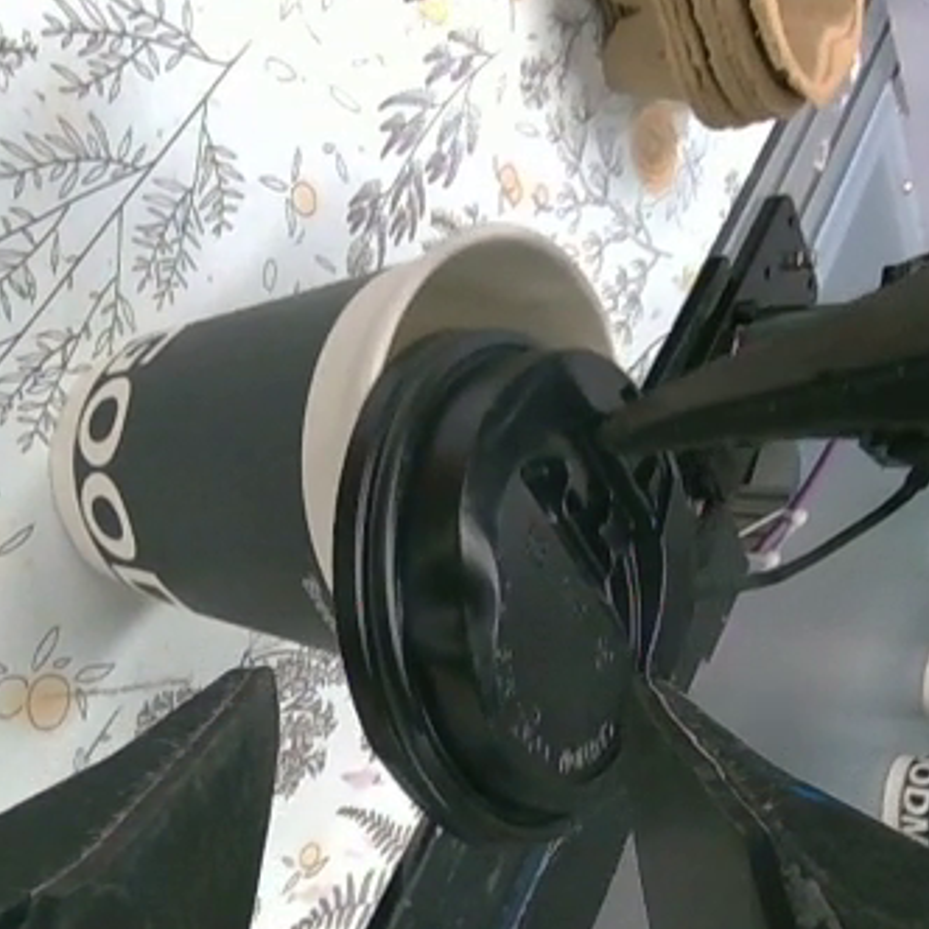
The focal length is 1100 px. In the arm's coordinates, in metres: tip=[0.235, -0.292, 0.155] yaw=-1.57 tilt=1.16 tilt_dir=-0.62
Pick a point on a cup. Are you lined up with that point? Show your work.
Cup: at (197, 446)
Going straight down, the gripper lands at: (366, 689)
Error right in the picture ≈ 0.017 m (measured parallel to the ground, though from here the point appears left of the landing spot)
Error up in the picture ≈ 0.038 m
Picture right, in the arm's axes = (cos(yaw), sin(yaw)) = (cos(-1.57), sin(-1.57)) = (0.001, -1.000)
Picture up, in the arm's axes = (-sin(yaw), cos(yaw)) = (1.000, 0.001)
Move = error right × picture right + error up × picture up = 0.017 × (0.001, -1.000) + 0.038 × (1.000, 0.001) = (0.038, -0.017) m
Goal = tip + move = (0.235, -0.292) + (0.038, -0.017) = (0.273, -0.309) m
Distance to move = √(0.038² + (-0.017)²) = 0.042 m
Lined up (within 0.02 m)? 0.042 ≥ 0.02, so no
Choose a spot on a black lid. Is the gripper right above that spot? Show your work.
Black lid: at (496, 563)
Going straight down, the gripper lands at: (366, 689)
Error right in the picture ≈ 0.018 m
Error up in the picture ≈ 0.018 m
Picture right, in the arm's axes = (cos(yaw), sin(yaw)) = (cos(-1.57), sin(-1.57)) = (0.001, -1.000)
Picture up, in the arm's axes = (-sin(yaw), cos(yaw)) = (1.000, 0.001)
Move = error right × picture right + error up × picture up = 0.018 × (0.001, -1.000) + 0.018 × (1.000, 0.001) = (0.018, -0.018) m
Goal = tip + move = (0.235, -0.292) + (0.018, -0.018) = (0.253, -0.310) m
Distance to move = √(0.018² + (-0.018)²) = 0.025 m
Lined up (within 0.02 m)? 0.025 ≥ 0.02, so no
